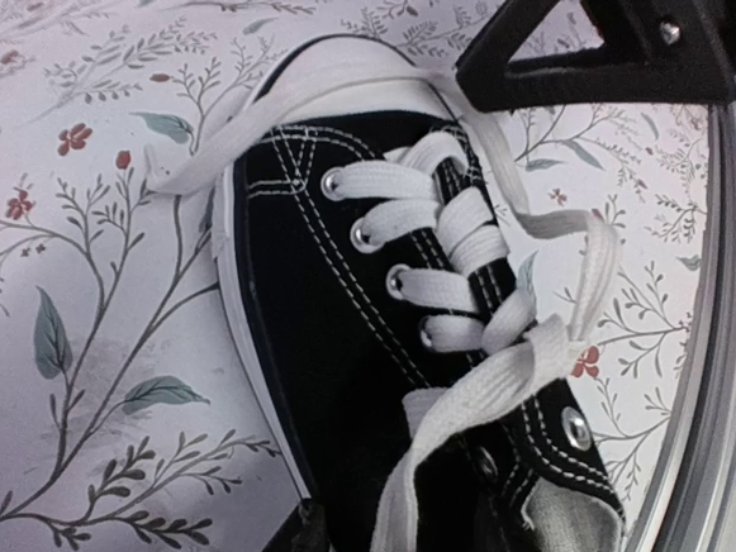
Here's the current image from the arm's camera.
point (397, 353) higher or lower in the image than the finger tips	higher
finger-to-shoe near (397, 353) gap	40mm
